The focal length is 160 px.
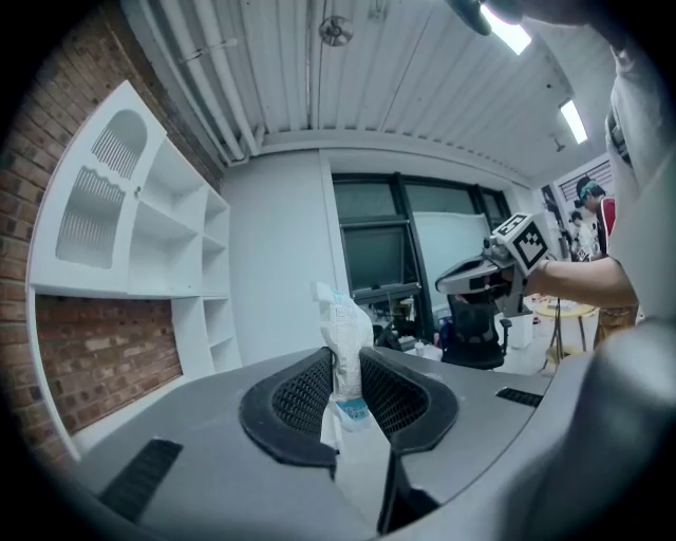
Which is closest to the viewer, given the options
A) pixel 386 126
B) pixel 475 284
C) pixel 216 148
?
pixel 475 284

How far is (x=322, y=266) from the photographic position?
54.74 inches

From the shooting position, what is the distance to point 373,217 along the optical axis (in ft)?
5.874

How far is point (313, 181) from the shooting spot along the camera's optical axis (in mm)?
1492

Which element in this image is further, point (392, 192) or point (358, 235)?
point (392, 192)

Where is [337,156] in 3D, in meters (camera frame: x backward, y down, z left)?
(-1.600, -1.290, 0.053)

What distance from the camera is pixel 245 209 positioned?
1351 mm

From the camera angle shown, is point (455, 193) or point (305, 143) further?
point (455, 193)

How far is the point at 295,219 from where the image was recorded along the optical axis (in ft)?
4.627

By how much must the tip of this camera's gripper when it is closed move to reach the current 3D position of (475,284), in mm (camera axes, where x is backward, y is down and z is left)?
(-109, -29, -213)

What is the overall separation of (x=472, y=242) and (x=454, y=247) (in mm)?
471

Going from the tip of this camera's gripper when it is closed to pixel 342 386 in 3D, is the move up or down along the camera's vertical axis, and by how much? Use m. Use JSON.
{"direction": "down", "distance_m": 0.028}

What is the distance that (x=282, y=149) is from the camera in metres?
1.427

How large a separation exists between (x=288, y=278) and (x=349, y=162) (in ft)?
4.986

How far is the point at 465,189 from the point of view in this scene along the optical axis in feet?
7.672

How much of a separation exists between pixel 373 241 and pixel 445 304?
4.147ft

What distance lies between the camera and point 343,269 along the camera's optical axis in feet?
4.611

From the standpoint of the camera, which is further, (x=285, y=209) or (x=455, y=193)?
(x=455, y=193)

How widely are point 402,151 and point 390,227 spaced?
1.032m

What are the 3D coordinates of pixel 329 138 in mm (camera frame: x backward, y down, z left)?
(-1465, -1441, 143)

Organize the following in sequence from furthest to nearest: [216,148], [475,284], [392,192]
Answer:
[392,192]
[216,148]
[475,284]

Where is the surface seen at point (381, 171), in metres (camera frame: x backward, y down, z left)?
(-1.951, -1.344, -0.542)

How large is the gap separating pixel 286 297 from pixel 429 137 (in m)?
2.654

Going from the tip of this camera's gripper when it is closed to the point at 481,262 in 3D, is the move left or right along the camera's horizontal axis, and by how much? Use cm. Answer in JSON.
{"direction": "right", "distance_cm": 24.8}

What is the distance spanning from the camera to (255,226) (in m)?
1.345

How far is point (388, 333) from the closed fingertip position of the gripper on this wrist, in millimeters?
1598

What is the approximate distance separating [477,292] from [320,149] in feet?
6.473
